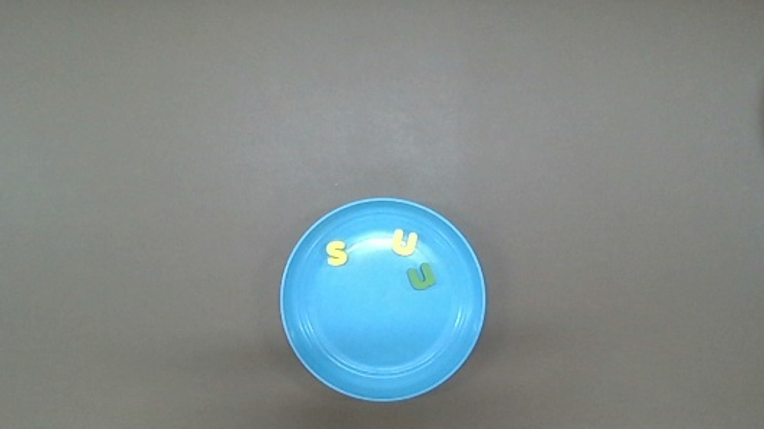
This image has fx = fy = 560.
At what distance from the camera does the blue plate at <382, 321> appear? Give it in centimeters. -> around 55.9 cm
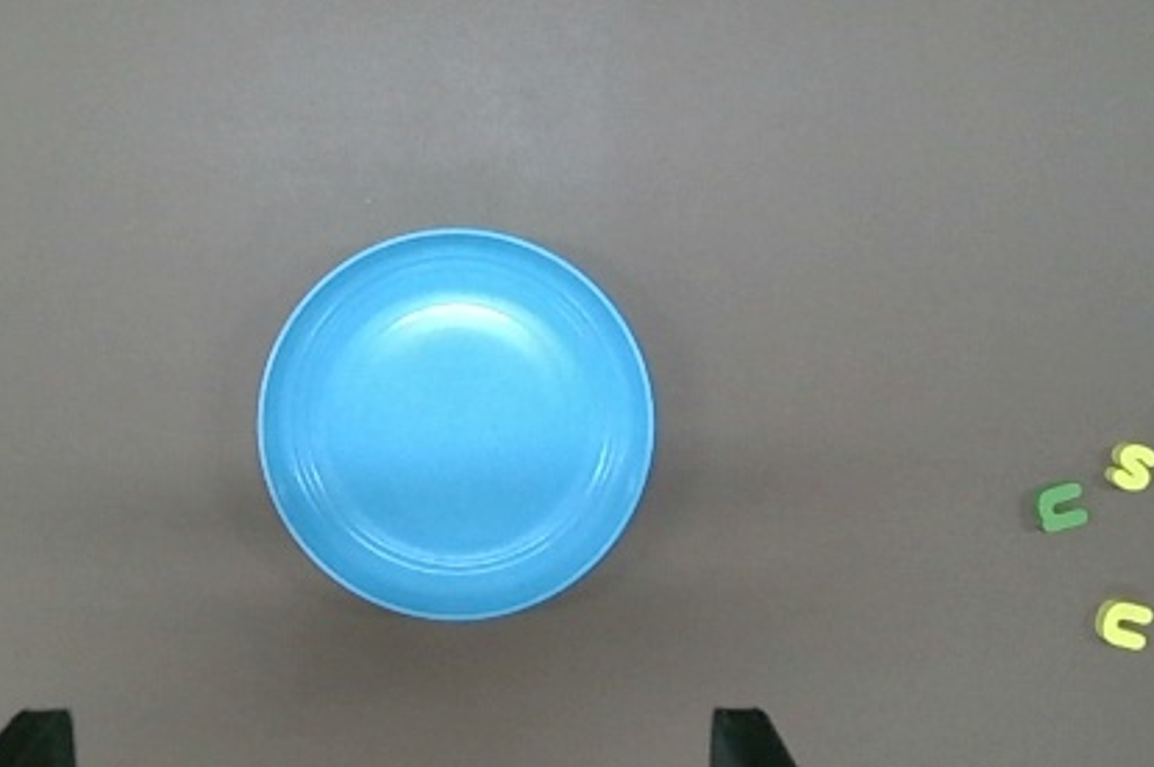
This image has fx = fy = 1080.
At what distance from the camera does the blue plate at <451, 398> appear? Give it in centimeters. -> around 55.6 cm
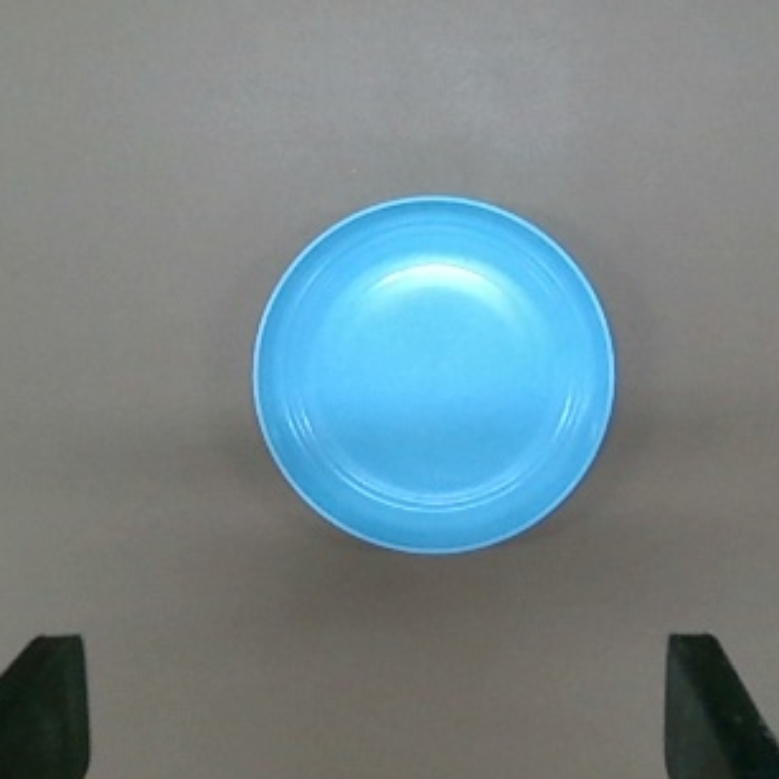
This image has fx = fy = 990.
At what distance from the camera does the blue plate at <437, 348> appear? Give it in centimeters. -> around 55.5 cm
